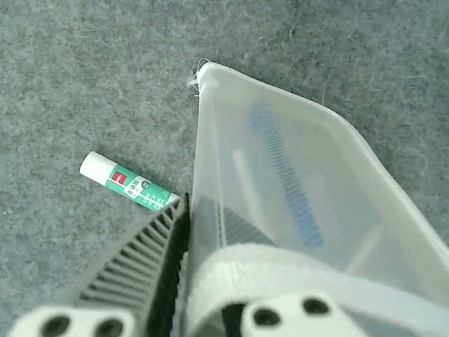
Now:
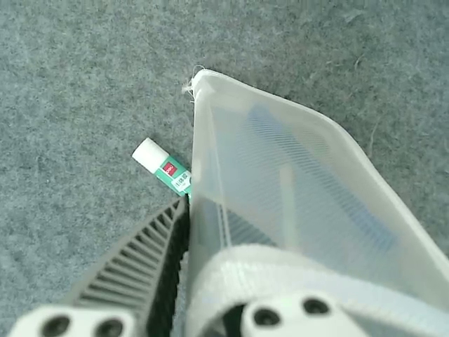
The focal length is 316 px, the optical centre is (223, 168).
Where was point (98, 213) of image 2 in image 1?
[62, 235]
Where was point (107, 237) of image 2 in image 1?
[76, 256]
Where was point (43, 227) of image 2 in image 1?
[11, 259]
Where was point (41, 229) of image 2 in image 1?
[10, 261]
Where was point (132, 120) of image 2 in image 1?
[75, 137]
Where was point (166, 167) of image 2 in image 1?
[115, 177]
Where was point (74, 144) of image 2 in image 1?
[23, 172]
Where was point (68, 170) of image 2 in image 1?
[23, 199]
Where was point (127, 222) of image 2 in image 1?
[92, 238]
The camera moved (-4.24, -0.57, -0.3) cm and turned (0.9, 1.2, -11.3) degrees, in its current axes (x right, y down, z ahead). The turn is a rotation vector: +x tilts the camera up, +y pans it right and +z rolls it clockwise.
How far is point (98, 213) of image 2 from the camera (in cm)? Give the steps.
Same point in image 1: (62, 235)
Lens distortion: small
Corrected for the turn = (62, 235) rotated by (-0.9, -1.2, 11.3) degrees = (42, 207)
Parallax in x = 42 - 98 = -56 px
Pixels from centre = 42 - 223 = -181 px
Depth = (focal length * move right - pixels from centre * move ahead) / parallax = (316 * (-4.24) - (-181) * (-0.3)) / (-56) = (-1339.84 - 54.3) / (-56) = -1394.14 / (-56) = 24.9 cm
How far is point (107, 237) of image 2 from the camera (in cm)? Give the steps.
Same point in image 1: (76, 256)
Lens distortion: small
Corrected for the turn = (76, 256) rotated by (-0.9, -1.2, 11.3) degrees = (52, 231)
Parallax in x = 52 - 107 = -55 px
Pixels from centre = 52 - 223 = -171 px
Depth = (focal length * move right - pixels from centre * move ahead) / parallax = (316 * (-4.24) - (-171) * (-0.3)) / (-55) = (-1339.84 - 51.3) / (-55) = -1391.14 / (-55) = 25.3 cm
